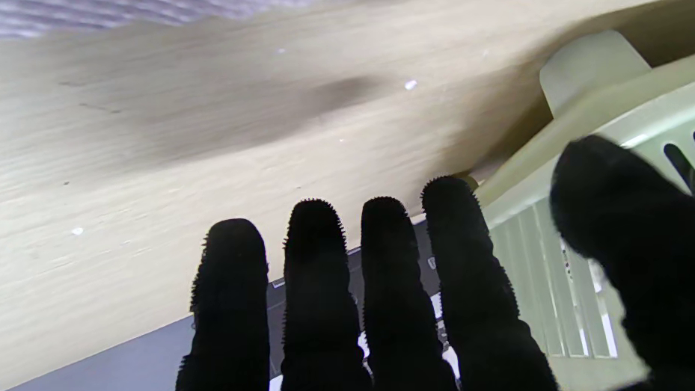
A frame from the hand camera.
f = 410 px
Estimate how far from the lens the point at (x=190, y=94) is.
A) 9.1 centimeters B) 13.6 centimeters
B
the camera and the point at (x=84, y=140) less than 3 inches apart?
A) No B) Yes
A
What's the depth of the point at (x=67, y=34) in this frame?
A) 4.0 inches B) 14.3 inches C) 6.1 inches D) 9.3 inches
A
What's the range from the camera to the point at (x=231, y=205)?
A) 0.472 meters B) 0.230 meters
B
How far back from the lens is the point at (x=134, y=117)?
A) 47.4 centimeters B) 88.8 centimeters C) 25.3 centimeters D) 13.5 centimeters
D
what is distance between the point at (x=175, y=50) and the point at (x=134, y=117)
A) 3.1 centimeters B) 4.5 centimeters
A
